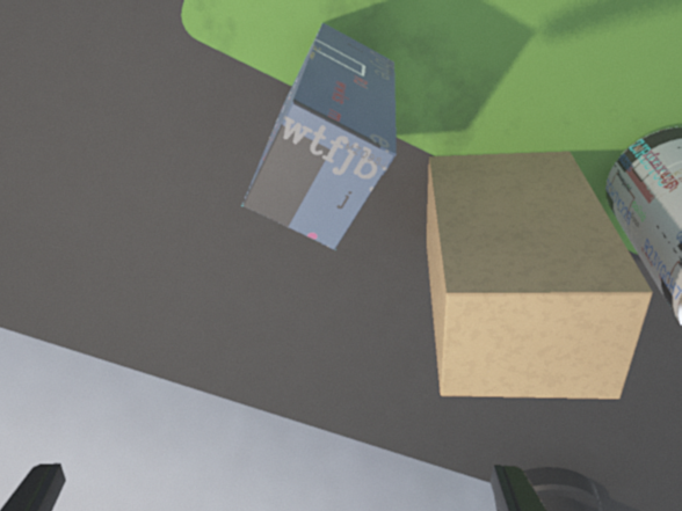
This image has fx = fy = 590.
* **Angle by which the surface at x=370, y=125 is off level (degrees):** 90
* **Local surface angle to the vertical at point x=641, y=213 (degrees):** 0
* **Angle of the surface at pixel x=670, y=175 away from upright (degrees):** 0
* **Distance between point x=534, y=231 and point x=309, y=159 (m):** 0.121
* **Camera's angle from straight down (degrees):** 34
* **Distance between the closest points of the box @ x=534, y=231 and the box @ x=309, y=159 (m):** 0.048
